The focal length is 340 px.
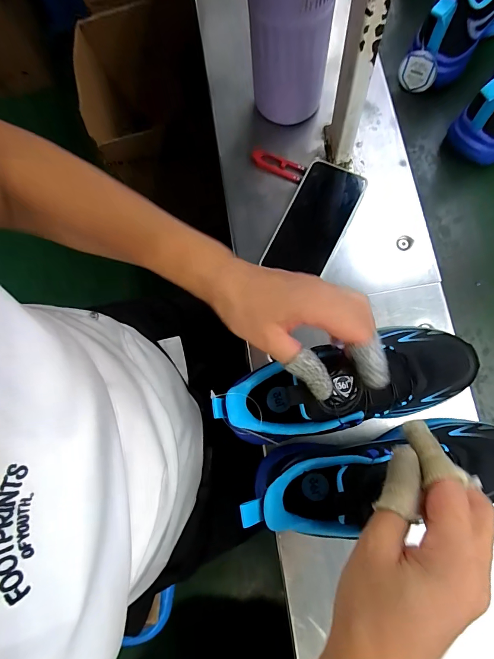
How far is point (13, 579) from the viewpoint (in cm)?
14.9

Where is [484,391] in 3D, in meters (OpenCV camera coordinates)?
(0.277, 0.076, 0.379)

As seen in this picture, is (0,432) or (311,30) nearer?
(0,432)

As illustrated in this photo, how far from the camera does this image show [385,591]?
15.4 cm

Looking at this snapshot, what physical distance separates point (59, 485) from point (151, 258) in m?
0.159

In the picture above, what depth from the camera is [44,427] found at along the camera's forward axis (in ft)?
0.582

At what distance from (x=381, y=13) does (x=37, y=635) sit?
0.448m

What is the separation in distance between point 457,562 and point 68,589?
18.7 cm

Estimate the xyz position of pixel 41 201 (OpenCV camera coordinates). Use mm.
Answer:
(-140, -85, 252)

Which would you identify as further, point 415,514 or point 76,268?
point 76,268

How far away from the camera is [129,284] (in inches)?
19.03

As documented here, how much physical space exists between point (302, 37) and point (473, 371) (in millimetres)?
371

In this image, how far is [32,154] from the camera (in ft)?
0.822

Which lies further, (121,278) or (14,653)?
(121,278)

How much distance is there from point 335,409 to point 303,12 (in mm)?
370

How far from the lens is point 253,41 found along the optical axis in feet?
1.350

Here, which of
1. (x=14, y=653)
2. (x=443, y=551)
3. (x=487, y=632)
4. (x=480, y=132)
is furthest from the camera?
(x=487, y=632)

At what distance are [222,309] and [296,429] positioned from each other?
12.0cm

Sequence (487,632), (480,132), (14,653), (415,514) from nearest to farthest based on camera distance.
(14,653) < (415,514) < (480,132) < (487,632)

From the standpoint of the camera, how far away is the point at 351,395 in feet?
0.854

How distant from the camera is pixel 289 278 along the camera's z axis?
24.8 centimetres

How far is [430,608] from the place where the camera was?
5.70 inches

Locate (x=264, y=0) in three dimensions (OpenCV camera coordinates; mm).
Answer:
(19, -316, 358)
